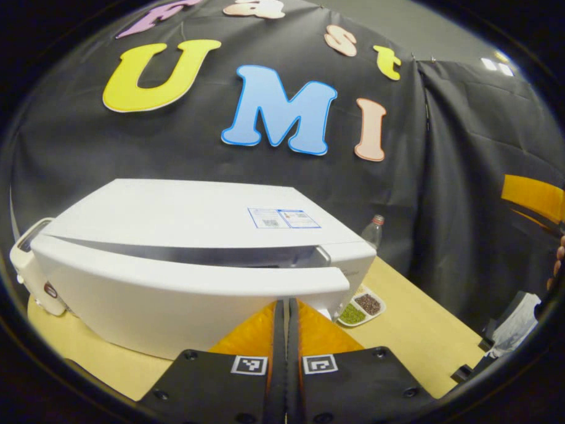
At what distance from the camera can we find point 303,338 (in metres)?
0.085

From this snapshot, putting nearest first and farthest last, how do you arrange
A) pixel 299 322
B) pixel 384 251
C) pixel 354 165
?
pixel 299 322
pixel 354 165
pixel 384 251

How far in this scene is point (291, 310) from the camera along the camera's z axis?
0.387 feet

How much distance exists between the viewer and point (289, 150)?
585mm

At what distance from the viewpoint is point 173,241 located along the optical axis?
0.537ft

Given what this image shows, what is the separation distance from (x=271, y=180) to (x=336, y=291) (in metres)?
0.498

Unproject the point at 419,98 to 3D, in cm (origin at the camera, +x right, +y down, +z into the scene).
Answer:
(72.3, -68.2, 68.0)

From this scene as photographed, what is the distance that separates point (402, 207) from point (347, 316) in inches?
26.62

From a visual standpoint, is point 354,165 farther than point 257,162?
Yes

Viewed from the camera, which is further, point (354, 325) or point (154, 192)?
point (354, 325)

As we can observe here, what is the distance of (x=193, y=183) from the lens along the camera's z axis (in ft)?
1.157

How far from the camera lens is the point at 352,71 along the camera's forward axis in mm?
551

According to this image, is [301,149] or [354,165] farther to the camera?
[354,165]

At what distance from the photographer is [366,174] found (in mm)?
723

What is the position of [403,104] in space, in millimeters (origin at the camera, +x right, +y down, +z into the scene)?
(586, -595, 685)

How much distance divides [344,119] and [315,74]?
0.216 metres

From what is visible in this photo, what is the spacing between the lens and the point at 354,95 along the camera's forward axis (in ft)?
1.951

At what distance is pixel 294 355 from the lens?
0.224 feet

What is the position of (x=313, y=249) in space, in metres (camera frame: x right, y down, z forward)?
(0.035, 0.047, 0.212)

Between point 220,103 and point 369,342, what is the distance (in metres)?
0.775

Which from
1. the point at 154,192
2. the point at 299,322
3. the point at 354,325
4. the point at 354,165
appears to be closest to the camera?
the point at 299,322

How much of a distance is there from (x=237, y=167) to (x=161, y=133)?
0.251 m

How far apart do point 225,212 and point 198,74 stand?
1.621 feet
